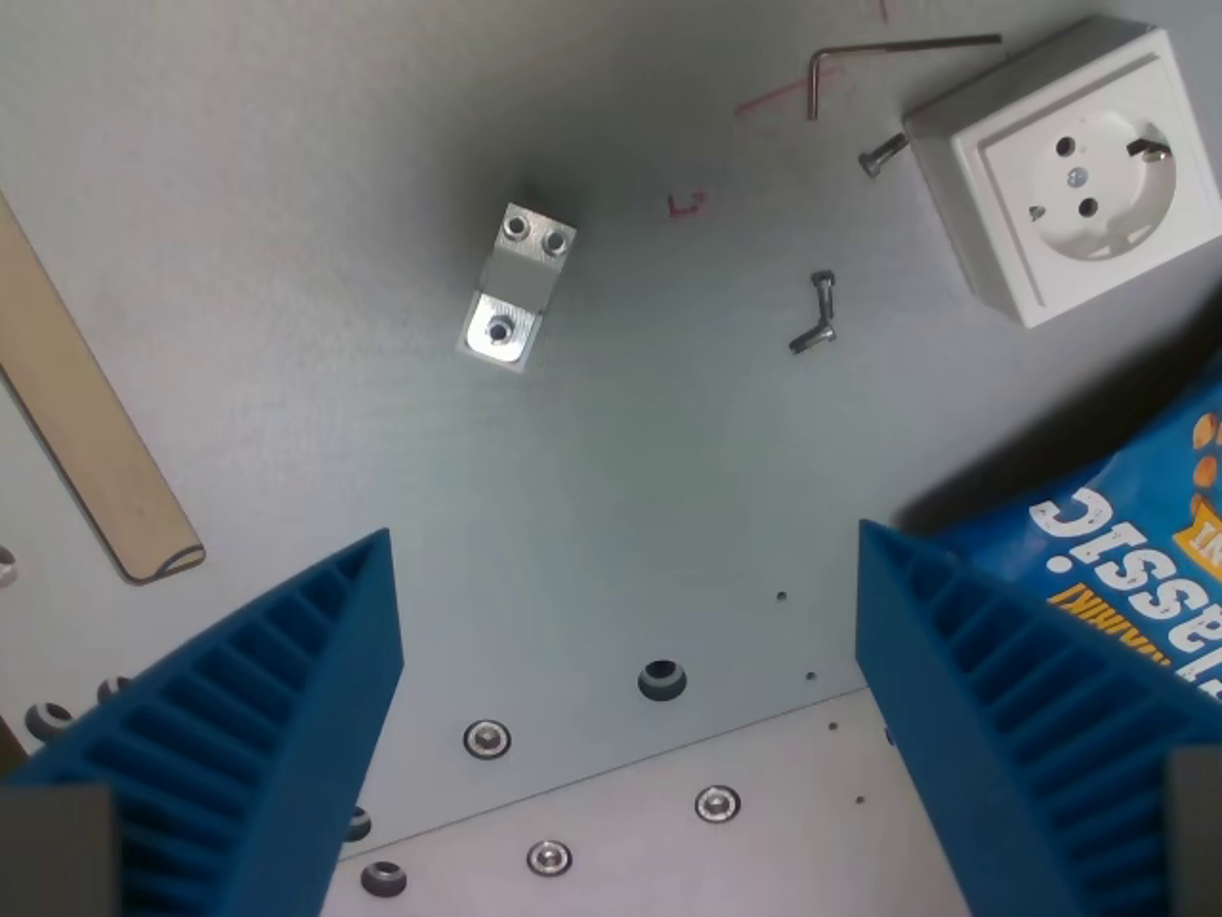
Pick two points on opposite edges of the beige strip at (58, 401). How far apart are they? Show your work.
Real span ≈ 3.7 cm
Edges: (28, 419), (104, 375)
Span in pixels = √((104 − 28)² + (419 − 375)²) = 88 px
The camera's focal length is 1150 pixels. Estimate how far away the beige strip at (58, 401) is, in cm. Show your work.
Depth = focal length × real span / span in pixels = 1150 × 3.7 / 88 = 48.4 cm
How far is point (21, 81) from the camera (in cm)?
40.6
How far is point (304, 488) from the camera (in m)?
0.48
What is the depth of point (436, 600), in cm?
50.5
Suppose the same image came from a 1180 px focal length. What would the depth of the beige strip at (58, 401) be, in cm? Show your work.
Depth = focal length × real span / span in pixels = 1180 × 3.7 / 88 = 49.6 cm
